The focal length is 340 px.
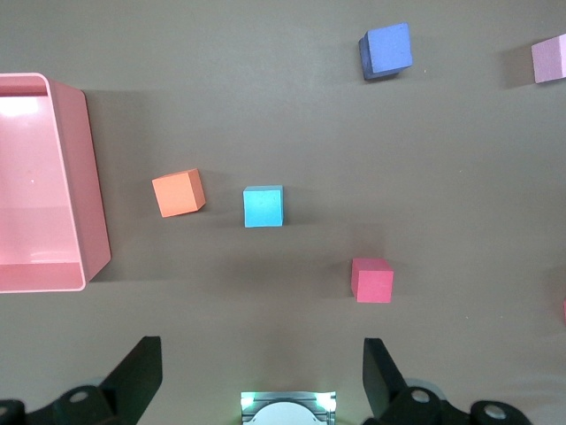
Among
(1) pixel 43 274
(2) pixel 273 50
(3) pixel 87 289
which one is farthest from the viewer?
(3) pixel 87 289

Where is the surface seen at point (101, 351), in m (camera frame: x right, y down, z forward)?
(-0.371, 0.273, 0.684)

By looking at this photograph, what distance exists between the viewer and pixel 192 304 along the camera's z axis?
656 mm

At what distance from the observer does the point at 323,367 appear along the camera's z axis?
0.69 meters

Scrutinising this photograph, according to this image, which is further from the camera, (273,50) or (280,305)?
(280,305)

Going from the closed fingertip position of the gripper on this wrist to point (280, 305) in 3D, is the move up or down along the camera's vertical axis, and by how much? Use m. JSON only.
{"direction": "down", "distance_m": 0.107}

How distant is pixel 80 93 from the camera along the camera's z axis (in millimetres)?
547

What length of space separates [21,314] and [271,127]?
60.7cm

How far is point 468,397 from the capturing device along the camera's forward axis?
2.318ft

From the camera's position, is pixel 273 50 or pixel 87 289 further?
pixel 87 289

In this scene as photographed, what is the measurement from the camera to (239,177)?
23.45 inches

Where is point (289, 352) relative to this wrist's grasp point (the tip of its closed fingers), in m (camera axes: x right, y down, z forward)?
(0.018, 0.210, 0.517)

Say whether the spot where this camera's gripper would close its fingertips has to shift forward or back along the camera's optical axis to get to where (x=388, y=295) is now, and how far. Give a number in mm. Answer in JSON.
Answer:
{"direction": "forward", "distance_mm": 419}

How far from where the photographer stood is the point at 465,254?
0.63 m

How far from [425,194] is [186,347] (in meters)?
0.54

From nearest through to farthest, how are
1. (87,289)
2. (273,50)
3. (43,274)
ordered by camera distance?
1. (273,50)
2. (43,274)
3. (87,289)

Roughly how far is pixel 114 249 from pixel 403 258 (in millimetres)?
534

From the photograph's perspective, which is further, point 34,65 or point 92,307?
point 92,307

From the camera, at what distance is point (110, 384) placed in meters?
0.11

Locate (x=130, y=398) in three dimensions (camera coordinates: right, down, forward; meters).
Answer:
(-0.055, 0.064, 0.120)

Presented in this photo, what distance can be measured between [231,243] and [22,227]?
37.9 cm

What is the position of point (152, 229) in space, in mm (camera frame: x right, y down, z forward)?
(-241, 24, 620)

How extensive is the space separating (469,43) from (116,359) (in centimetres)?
86.2

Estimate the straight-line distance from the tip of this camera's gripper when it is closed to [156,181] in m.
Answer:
0.43

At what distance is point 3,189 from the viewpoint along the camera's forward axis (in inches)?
23.55

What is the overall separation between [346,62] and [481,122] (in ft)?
0.82

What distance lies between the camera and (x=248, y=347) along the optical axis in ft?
2.23
